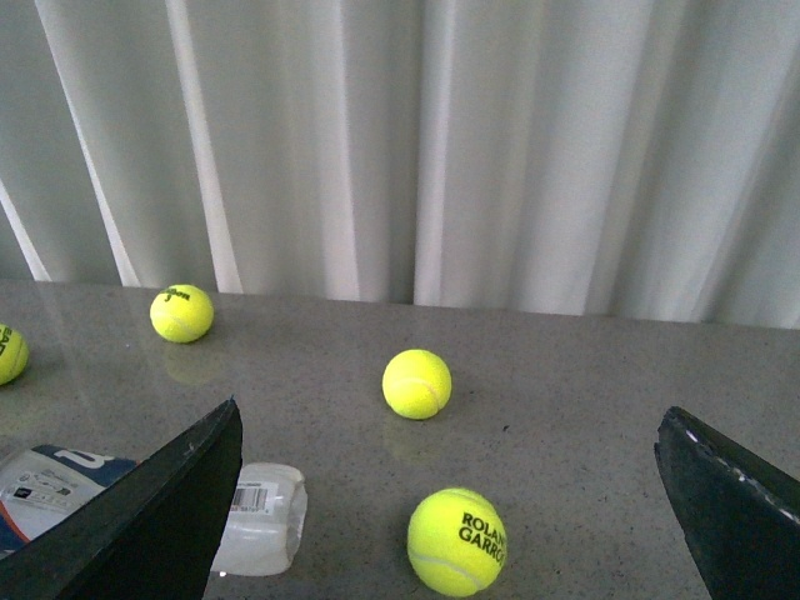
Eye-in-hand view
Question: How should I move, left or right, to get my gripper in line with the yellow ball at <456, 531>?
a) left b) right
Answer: b)

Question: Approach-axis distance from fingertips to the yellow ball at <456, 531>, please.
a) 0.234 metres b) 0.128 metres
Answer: b)

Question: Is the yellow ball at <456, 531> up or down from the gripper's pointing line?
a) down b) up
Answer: a)

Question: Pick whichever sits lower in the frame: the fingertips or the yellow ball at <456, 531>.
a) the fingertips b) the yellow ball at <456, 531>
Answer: b)

